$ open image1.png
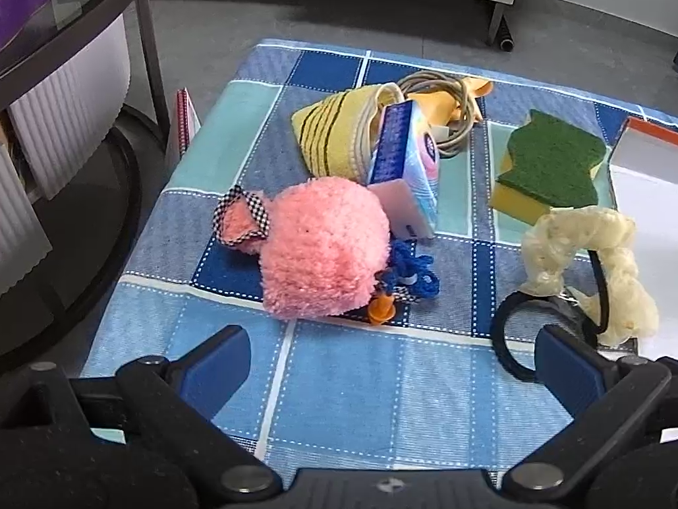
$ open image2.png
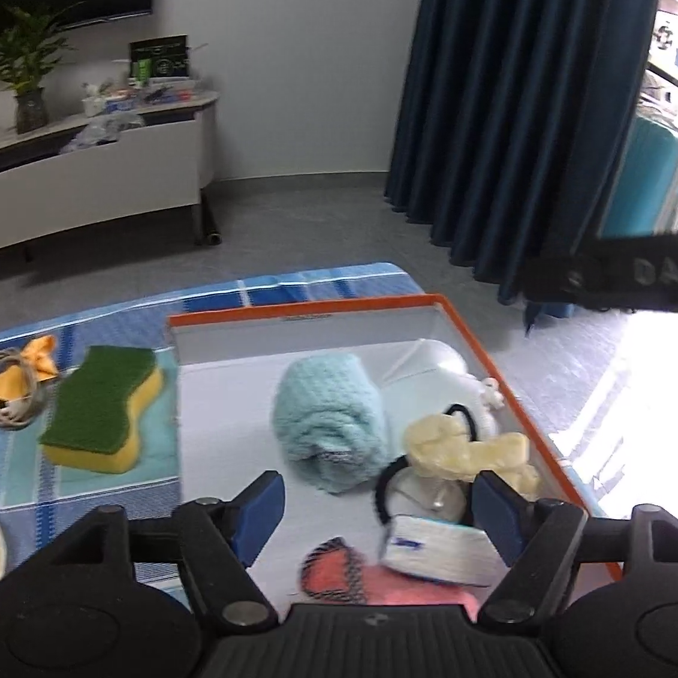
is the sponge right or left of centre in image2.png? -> left
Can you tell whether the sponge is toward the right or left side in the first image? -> right
